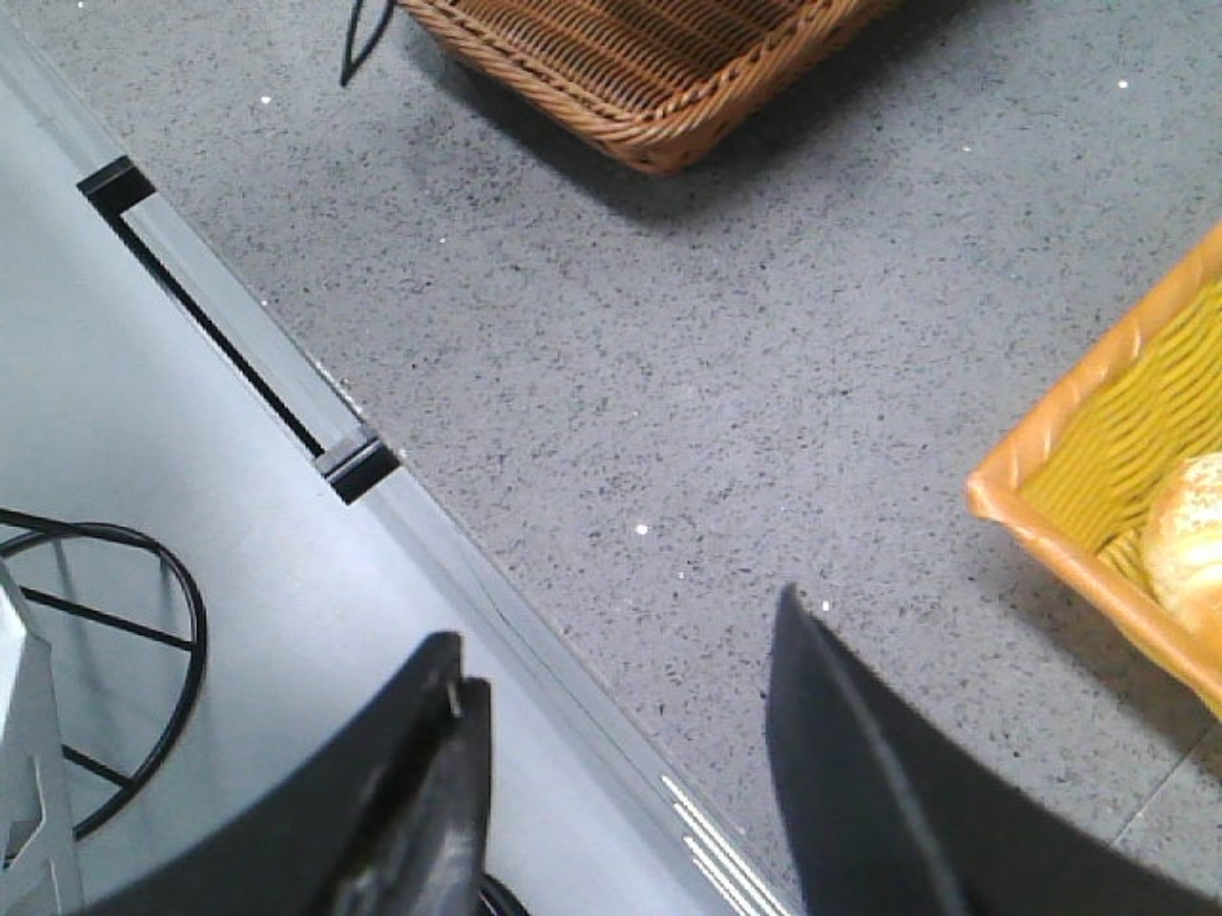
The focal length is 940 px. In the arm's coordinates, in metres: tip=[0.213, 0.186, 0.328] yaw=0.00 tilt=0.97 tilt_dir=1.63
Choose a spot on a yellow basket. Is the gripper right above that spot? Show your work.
Yellow basket: at (1072, 478)
Where the gripper would land: below the picture
Offset right in the picture ≈ 0.126 m
Offset up in the picture ≈ 0.115 m
Picture right, in the arm's axes = (cos(yaw), sin(yaw)) = (cos(0.00), sin(0.00)) = (1.000, 0.000)
Picture up, in the arm's axes = (-sin(yaw), cos(yaw)) = (0.000, 1.000)
Move = offset right · picture right + offset up · picture up = 0.126 · (1.000, 0.000) + 0.115 · (0.000, 1.000) = (0.126, 0.115) m
Target = tip + move = (0.213, 0.186) + (0.126, 0.115) = (0.339, 0.301) m
Length of the move = √(0.126² + 0.115²) = 0.171 m
Lined up (within 0.02 m)? 0.171 ≥ 0.02, so no
